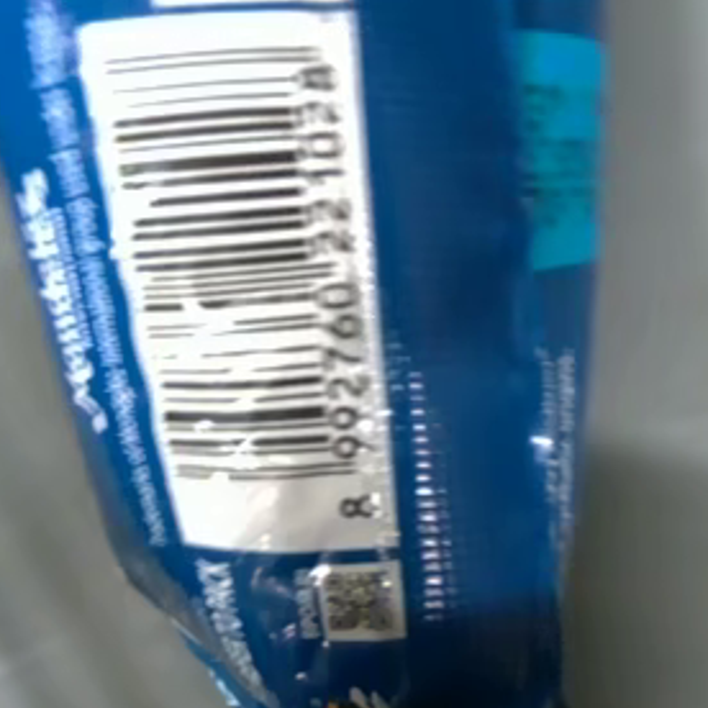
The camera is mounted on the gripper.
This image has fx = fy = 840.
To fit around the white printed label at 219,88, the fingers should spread 0.020 m.
